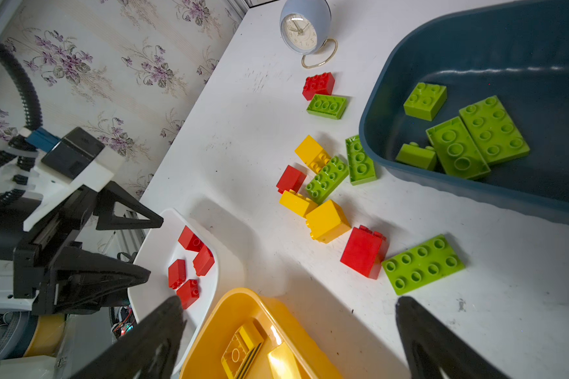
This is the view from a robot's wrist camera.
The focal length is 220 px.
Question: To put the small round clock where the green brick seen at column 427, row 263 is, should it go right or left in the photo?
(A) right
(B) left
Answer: A

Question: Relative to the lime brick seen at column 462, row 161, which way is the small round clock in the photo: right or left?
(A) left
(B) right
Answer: A

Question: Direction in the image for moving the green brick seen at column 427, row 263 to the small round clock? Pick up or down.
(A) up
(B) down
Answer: A

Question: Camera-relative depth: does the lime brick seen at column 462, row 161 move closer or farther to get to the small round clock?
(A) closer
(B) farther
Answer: B

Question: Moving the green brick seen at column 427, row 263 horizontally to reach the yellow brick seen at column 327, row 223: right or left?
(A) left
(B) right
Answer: A

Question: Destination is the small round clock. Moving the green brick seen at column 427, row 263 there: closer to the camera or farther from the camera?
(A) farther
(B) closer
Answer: A

